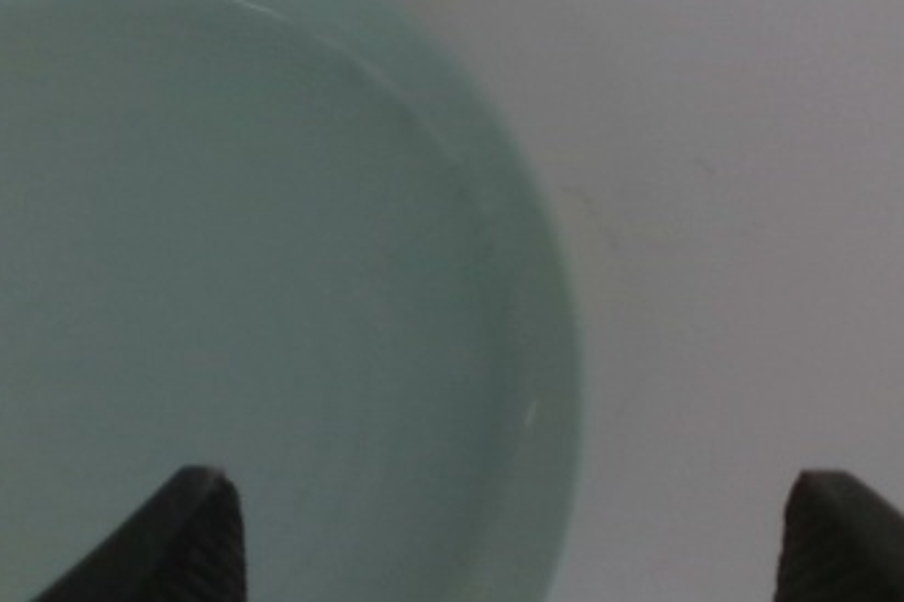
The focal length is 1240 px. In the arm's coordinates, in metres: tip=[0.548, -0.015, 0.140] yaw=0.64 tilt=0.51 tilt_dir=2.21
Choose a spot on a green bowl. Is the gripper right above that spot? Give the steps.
Green bowl: pixel (78, 306)
Where the gripper would land: (477, 501)
Gap right in the picture ~ -0.080 m
Gap up in the picture ~ 0.037 m
Picture right, in the arm's axes = (cos(yaw), sin(yaw)) = (cos(0.64), sin(0.64)) = (0.802, 0.597)
Picture up, in the arm's axes = (-sin(yaw), cos(yaw)) = (-0.597, 0.802)
Move = gap right * picture right + gap up * picture up = -0.080 * (0.802, 0.597) + 0.037 * (-0.597, 0.802) = (-0.086, -0.018) m
Target = tip + move = (0.548, -0.015) + (-0.086, -0.018) = (0.462, -0.033) m
Distance to move = sqrt((-0.086)**2 + (-0.018)**2) = 0.088 m
Lined up (within 0.02 m)? 0.088 >= 0.02, so no
